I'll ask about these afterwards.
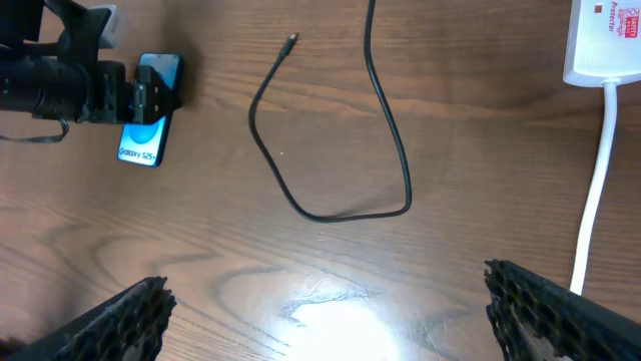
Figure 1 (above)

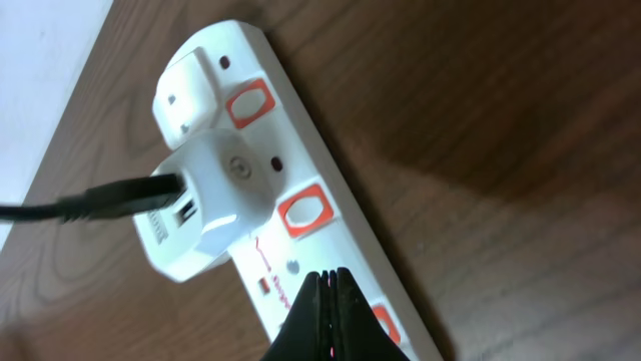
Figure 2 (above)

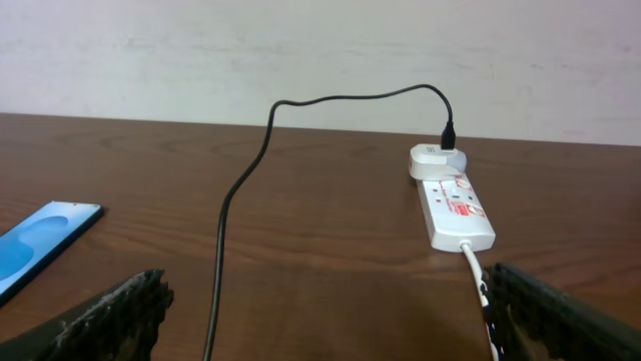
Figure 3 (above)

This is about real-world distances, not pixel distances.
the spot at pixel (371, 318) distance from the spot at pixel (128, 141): 0.527 m
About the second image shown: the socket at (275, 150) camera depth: 0.141 m
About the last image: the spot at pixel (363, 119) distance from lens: 0.608 m
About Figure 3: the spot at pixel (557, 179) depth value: 0.461 m
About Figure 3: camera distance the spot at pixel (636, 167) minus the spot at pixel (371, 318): 0.218 m
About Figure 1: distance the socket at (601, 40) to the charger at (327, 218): 0.290 m
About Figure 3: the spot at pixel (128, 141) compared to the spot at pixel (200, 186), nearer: the spot at pixel (200, 186)
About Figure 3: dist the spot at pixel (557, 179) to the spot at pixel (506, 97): 0.175 m
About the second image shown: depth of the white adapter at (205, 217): 0.118 m
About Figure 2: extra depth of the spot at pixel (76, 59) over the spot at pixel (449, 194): 0.147 m
